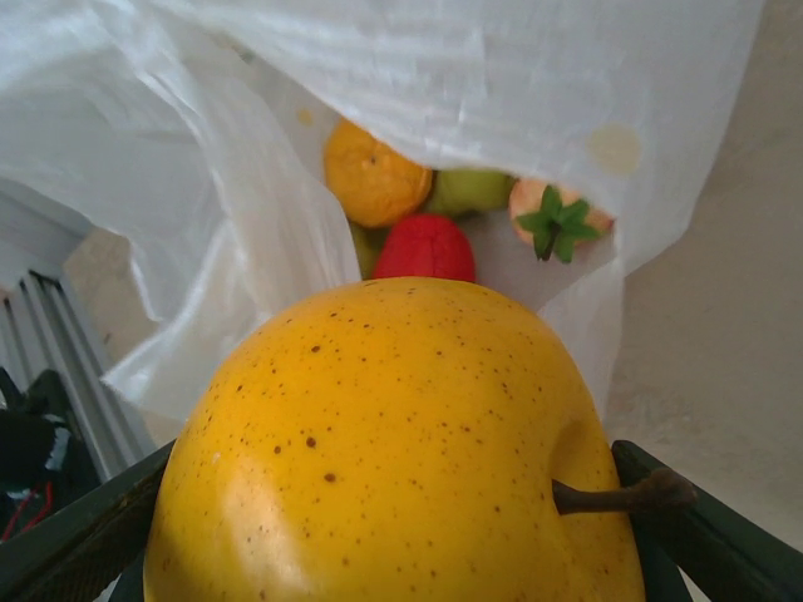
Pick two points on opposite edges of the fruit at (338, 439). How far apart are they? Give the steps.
Physical size ≈ 7.1 cm
Endpoints: (177, 439), (606, 439)
Size in pixels = 606 - 177 = 429 px
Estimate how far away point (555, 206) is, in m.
0.246
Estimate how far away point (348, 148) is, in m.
0.274
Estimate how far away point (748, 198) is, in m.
0.254
